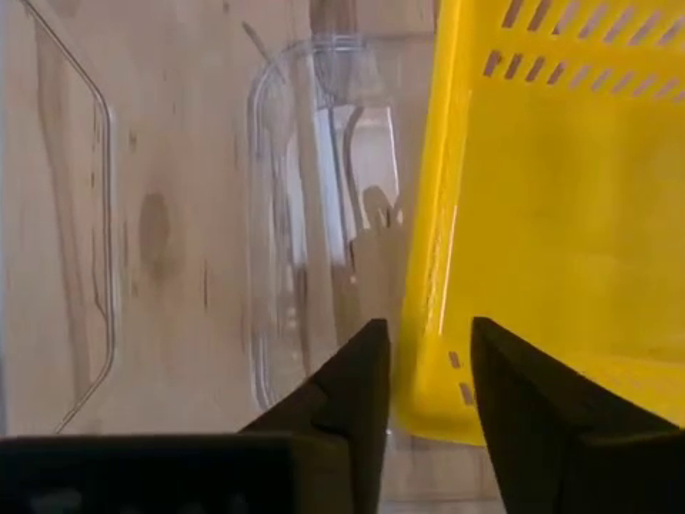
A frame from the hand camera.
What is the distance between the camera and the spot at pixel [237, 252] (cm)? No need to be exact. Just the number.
16
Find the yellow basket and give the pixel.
[638, 227]
